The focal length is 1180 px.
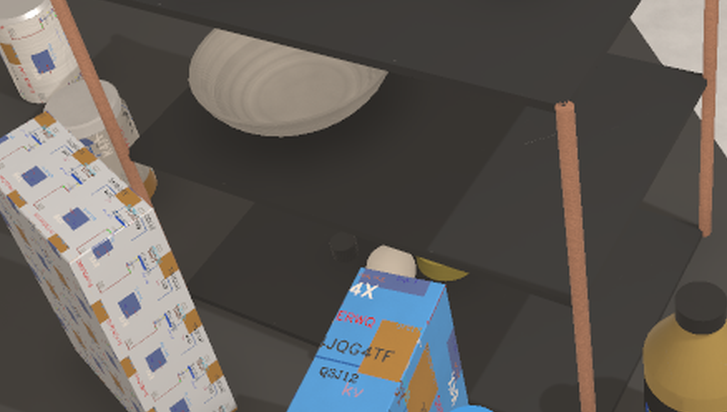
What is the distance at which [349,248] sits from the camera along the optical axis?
0.972 meters

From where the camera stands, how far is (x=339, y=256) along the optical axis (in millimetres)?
979

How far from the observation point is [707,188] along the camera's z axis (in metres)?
0.904

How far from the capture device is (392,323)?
2.210ft

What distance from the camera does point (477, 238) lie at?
0.761m

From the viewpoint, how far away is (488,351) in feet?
2.932

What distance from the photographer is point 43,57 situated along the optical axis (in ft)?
3.858

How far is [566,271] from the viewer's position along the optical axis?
0.728 metres

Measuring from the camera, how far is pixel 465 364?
0.889 meters
